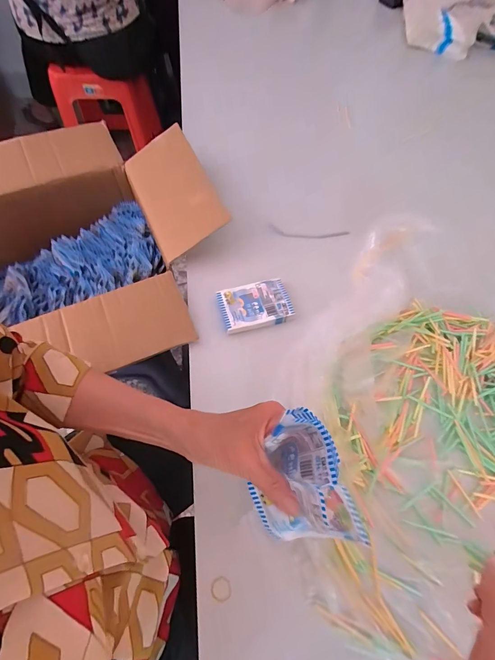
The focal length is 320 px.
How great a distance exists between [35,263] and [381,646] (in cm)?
74.9

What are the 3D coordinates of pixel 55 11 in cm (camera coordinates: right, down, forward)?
(-47.6, -78.9, 80.1)

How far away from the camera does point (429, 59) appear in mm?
889

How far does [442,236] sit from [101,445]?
0.584 metres

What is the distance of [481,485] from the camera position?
1.303ft

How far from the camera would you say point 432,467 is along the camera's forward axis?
1.298 feet

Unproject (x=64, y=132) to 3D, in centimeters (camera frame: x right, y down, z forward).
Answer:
(-33.6, -36.3, 59.4)

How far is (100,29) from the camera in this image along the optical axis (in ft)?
2.847

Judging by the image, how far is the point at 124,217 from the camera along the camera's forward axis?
65.2cm

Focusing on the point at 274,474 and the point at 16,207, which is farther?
the point at 16,207

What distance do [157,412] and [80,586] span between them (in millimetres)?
130

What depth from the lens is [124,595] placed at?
0.294 m

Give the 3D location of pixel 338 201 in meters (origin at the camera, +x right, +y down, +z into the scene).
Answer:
(0.378, -0.532, 1.339)

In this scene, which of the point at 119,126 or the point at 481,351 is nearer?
the point at 481,351

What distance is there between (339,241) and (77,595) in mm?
545

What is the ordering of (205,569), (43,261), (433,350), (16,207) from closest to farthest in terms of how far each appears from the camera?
(205,569) → (433,350) → (16,207) → (43,261)

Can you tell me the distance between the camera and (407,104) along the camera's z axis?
3.417ft

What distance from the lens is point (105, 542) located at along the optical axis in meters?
0.262

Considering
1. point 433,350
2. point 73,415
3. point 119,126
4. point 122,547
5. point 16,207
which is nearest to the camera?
point 122,547

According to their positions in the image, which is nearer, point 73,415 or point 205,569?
point 73,415

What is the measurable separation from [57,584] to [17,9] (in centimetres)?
122.3

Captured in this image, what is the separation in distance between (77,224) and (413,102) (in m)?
1.091

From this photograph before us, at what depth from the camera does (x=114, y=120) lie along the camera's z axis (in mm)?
1290
